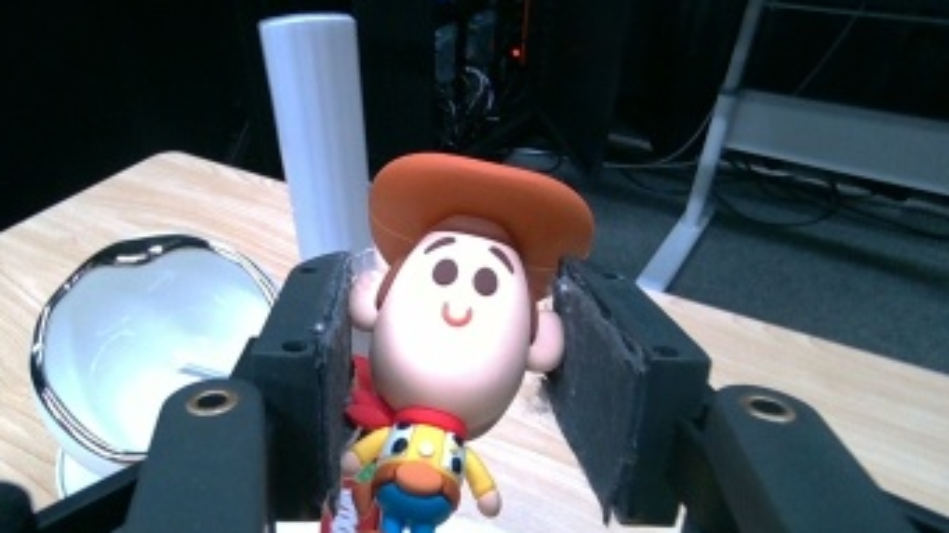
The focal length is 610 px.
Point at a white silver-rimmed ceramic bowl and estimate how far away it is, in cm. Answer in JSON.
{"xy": [152, 319], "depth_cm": 35.2}
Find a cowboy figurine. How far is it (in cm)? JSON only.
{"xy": [481, 221], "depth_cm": 9.4}
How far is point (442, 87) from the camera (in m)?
1.759
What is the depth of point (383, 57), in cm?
158.4
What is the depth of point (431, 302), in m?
0.080
